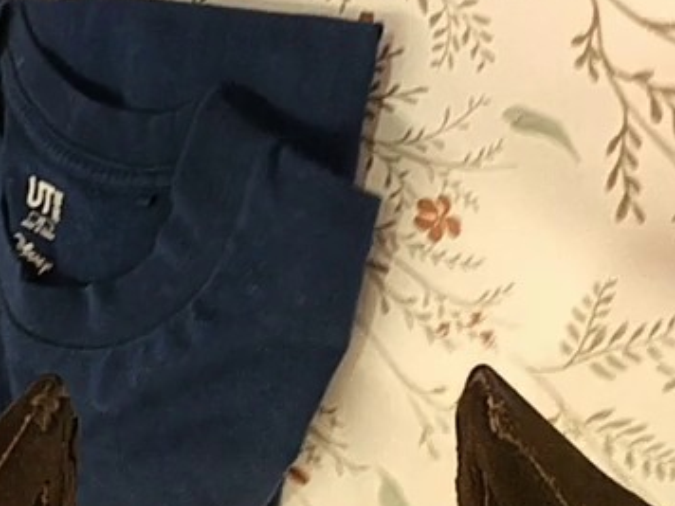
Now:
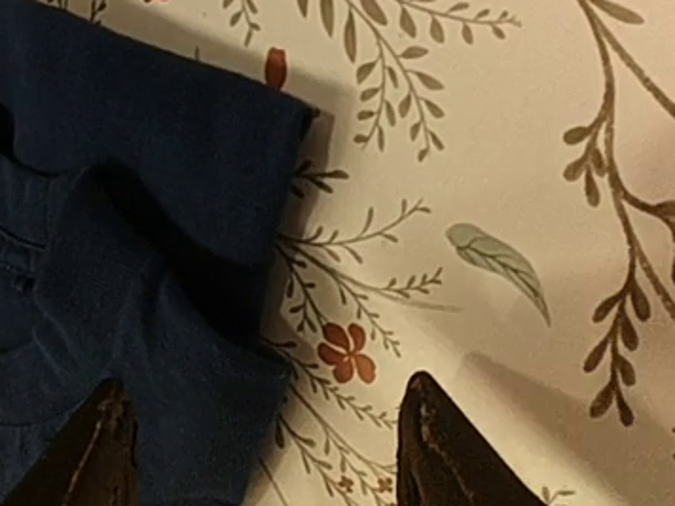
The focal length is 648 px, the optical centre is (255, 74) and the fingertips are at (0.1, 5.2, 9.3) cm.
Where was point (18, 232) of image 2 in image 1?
[141, 160]
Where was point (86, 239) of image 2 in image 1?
[218, 134]
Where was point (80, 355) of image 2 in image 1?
[206, 238]
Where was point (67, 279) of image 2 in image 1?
[203, 166]
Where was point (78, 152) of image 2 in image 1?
[200, 84]
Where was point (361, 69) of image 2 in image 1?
[431, 18]
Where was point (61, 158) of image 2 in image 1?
[181, 93]
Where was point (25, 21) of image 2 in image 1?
[128, 5]
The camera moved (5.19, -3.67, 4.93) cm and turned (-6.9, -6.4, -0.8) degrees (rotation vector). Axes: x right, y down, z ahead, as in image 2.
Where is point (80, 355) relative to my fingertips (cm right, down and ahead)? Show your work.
Match in image 1: (206, 238)
Lens distortion: large, but it mostly cancels out here
Corrected for the turn = (206, 238) rotated by (6.9, 6.4, 0.8) degrees = (277, 157)
Disparity in y = 157 - 355 = -198 px
Pixels from centre = 157 - 74 = 83 px
Depth = (focal length * move down - pixels from centre * move ahead) / disparity = (648 * (-3.67) - 83 * 4.93) / (-198) = (-2378.16 - 409.19) / (-198) = -2787.35 / (-198) = 14.1 cm
Right of the camera: about -4.2 cm
Down from the camera: about 6.7 cm
From the fingertips = (right, down, depth) - fingertips = (-4.2, 6.7, 14.1) - (0.1, 5.2, 9.3) = (-4.3, 1.5, 4.8) cm
If I closed now, would that point be between the fingertips? no
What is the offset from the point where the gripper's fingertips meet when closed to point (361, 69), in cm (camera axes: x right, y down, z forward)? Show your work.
Match in image 1: (431, 18)
Lens distortion: small
Corrected for the turn = (431, 18) rotated by (6.9, 6.4, 0.8) degrees = (517, -62)
Disparity in x = 517 - 361 = 156 px
Pixels from centre = 517 - 255 = 262 px
Depth = (focal length * move right - pixels from centre * move ahead) / disparity = (648 * 5.19 - 262 * 4.93) / 156 = (3363.12 - 1291.66) / 156 = 2071.46 / 156 = 13.3 cm
Right of the camera = (x - centre x) * depth / focal length = (361 - 255) * 13.3 / 648 = 2.2 cm
Down from the camera = (y - centre y) * depth / focal length = (69 - 74) * 13.3 / 648 = -0.1 cm
From the fingertips = (right, down, depth) - fingertips = (2.2, -0.1, 13.3) - (0.1, 5.2, 9.3) = (2.1, -5.3, 4.0) cm
If I closed now, would that point be between the fingertips? no
